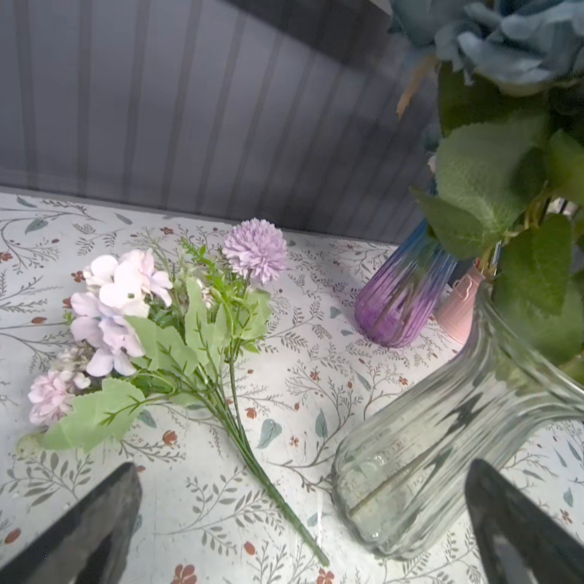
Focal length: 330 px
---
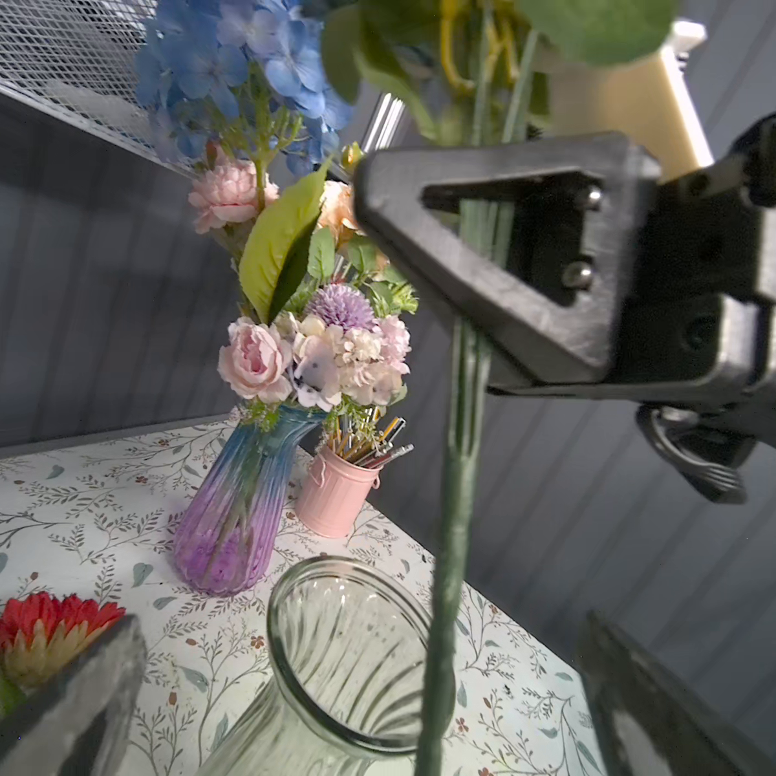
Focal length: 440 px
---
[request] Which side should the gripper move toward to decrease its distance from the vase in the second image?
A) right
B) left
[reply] B
